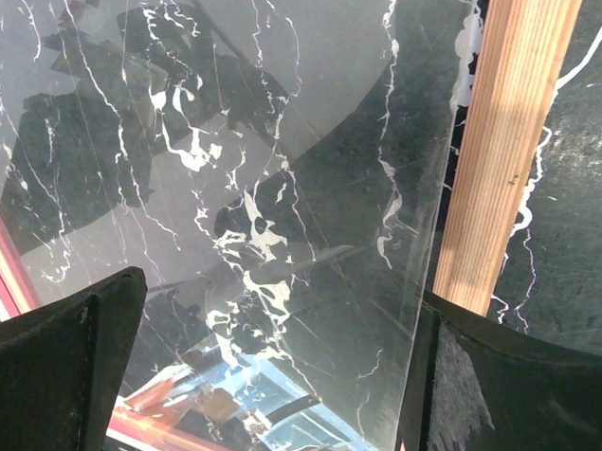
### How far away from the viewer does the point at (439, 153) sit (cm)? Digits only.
15.5

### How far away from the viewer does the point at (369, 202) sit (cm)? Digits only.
17.5

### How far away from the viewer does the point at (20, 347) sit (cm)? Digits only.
7.5

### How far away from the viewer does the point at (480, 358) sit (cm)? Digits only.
7.6

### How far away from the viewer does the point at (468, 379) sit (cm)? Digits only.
8.0

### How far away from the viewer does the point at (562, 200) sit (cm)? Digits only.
14.9

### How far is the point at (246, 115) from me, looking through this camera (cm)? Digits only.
17.3

